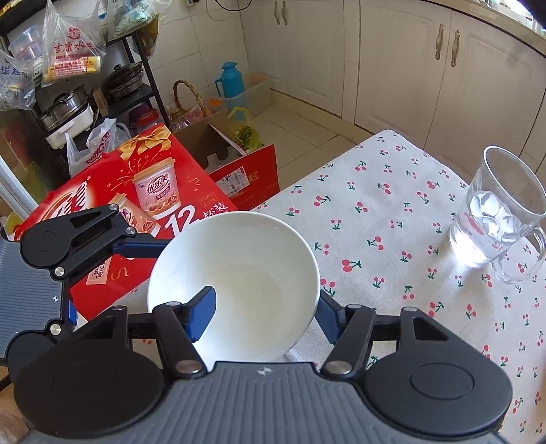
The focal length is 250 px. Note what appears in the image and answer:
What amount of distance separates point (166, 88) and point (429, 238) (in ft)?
4.90

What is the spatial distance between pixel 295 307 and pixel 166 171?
30.1 centimetres

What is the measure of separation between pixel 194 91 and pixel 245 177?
698 millimetres

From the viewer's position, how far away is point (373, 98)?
911 mm

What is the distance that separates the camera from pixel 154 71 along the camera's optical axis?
110.7 cm

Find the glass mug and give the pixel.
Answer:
(495, 219)

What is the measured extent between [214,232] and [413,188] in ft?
0.73

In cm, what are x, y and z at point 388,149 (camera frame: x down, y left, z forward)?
(-11.1, -16.1, 29.0)

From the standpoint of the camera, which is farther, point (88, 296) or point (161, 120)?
point (161, 120)

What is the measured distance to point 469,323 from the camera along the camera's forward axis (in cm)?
15.8

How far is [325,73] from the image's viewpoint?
1024 mm

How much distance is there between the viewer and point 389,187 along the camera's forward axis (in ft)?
0.83

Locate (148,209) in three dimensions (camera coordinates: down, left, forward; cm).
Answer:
(-3.3, 15.3, 31.1)

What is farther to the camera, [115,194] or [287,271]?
[115,194]

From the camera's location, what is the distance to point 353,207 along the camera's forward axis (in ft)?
0.79

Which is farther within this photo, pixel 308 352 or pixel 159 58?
pixel 159 58

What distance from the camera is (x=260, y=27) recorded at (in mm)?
1087

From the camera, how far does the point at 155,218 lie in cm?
30.1

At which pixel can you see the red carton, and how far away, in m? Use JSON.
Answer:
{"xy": [122, 176], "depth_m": 0.364}
